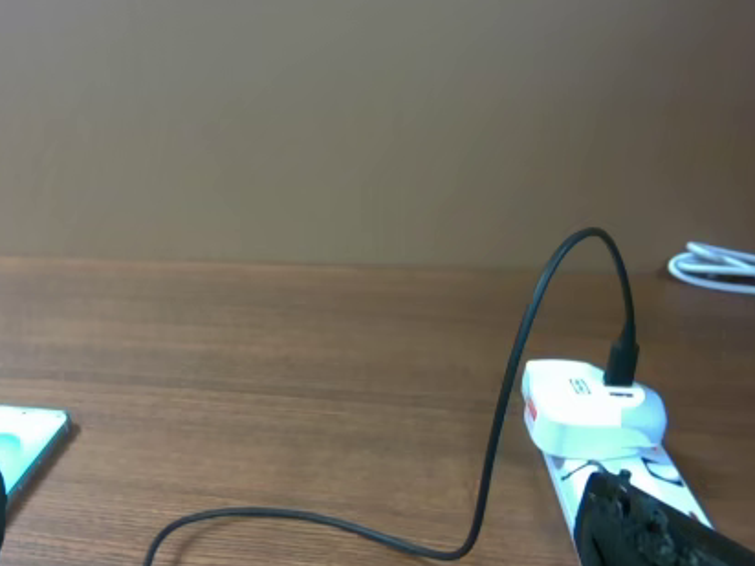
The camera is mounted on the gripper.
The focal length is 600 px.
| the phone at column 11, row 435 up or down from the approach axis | down |
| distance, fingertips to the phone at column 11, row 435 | 345 mm |
